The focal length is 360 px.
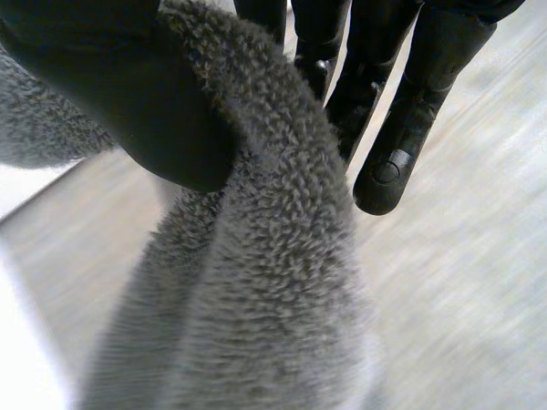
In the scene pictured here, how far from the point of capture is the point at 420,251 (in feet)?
2.091

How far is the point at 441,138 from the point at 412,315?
36.3 centimetres

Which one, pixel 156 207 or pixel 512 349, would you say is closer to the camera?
pixel 512 349

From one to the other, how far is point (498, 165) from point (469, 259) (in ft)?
0.661

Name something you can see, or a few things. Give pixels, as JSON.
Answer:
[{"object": "towel", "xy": [270, 290]}]

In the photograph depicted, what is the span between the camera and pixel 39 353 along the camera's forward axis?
606 millimetres

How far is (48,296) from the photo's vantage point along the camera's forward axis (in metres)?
0.713

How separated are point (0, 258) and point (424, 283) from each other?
83.1cm

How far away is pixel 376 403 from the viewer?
54.2 cm

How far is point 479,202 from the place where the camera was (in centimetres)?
65.7

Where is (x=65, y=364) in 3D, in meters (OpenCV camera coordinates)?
(-0.379, 0.292, 0.641)

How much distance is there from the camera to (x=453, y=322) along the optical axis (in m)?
0.577

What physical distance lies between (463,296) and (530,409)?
168 mm

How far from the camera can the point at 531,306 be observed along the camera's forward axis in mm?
569

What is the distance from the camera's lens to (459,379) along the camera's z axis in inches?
21.25

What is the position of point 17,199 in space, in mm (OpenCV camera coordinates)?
(-583, -11, 801)

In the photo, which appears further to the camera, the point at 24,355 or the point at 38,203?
the point at 38,203
